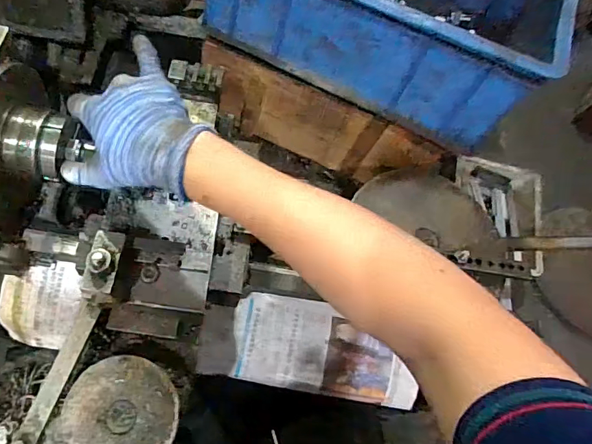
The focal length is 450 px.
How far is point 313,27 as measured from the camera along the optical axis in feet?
1.678

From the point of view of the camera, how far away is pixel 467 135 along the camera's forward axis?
0.558m

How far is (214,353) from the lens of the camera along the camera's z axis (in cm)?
57.6

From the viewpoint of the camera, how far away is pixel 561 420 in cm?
22.4

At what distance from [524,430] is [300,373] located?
395 millimetres

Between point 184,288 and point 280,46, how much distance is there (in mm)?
323

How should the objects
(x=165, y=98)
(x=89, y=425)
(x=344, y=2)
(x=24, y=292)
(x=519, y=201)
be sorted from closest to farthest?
1. (x=165, y=98)
2. (x=89, y=425)
3. (x=344, y=2)
4. (x=24, y=292)
5. (x=519, y=201)

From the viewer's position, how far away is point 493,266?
0.552 m

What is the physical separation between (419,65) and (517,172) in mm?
354

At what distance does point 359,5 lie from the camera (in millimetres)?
463

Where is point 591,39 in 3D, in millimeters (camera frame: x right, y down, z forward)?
(1220, -773, 2056)

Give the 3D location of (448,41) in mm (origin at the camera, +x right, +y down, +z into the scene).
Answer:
(148, -180, 464)

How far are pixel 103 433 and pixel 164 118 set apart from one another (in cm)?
27.1

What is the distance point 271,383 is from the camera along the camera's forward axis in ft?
1.969

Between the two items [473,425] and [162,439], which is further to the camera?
[162,439]

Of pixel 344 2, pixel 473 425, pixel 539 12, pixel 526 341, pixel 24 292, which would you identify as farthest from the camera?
pixel 539 12

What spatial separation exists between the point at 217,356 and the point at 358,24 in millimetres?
425

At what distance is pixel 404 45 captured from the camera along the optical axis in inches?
19.11

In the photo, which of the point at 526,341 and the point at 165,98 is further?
the point at 165,98

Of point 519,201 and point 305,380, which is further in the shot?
point 519,201

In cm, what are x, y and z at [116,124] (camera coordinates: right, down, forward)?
(-13.8, -7.4, 32.5)

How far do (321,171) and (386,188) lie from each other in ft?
0.599

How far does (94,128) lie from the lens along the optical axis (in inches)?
12.95
